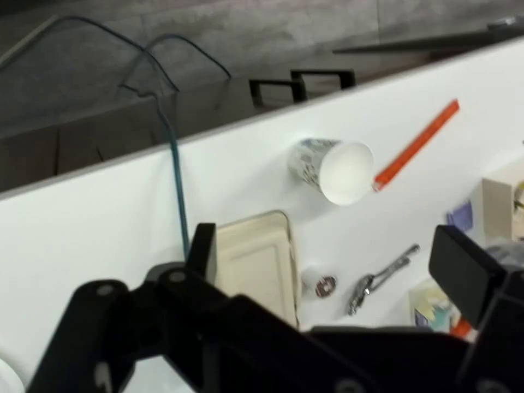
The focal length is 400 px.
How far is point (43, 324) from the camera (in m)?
0.524
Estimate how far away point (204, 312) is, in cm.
9.4
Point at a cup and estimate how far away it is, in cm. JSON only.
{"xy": [330, 162], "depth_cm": 50.4}
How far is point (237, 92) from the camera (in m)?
0.965
